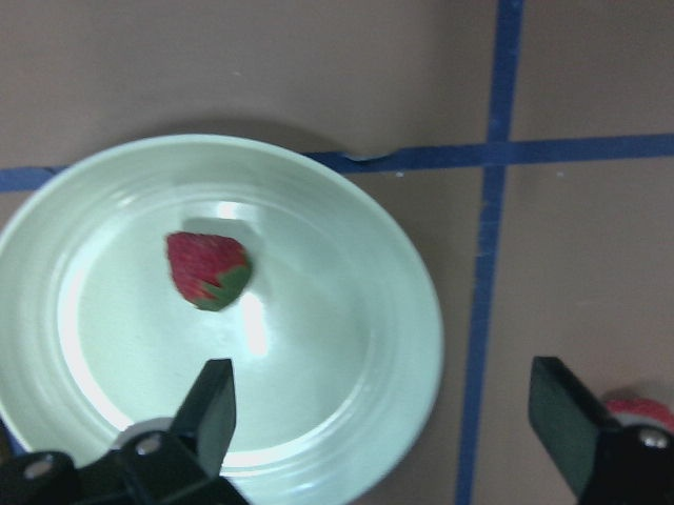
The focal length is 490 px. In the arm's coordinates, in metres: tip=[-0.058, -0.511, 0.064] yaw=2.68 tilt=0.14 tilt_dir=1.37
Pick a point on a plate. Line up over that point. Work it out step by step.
Plate: at (331, 336)
Spot straight below the gripper: (369, 293)
Gap right in the picture ~ -0.017 m
Gap up in the picture ~ -0.023 m
Picture right, in the arm's axes = (cos(yaw), sin(yaw)) = (cos(2.68), sin(2.68)) = (-0.895, 0.445)
Picture up, in the arm's axes = (-sin(yaw), cos(yaw)) = (-0.445, -0.895)
Move = gap right * picture right + gap up * picture up = -0.017 * (-0.895, 0.445) + (-0.023) * (-0.445, -0.895) = (0.025, 0.013) m
Goal = tip + move = (-0.058, -0.511) + (0.025, 0.013) = (-0.033, -0.498) m
Length of the move = sqrt(0.025**2 + 0.013**2) = 0.028 m
Lined up to begin with (within 0.02 m)? 0.028 >= 0.02, so no
